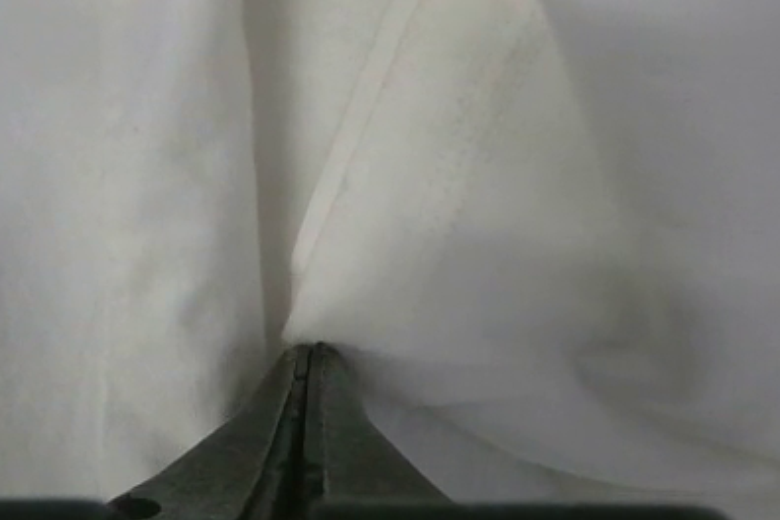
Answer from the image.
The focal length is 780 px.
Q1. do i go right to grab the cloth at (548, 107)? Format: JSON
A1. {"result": true}

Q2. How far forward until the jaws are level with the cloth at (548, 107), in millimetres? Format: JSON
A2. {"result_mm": 23}

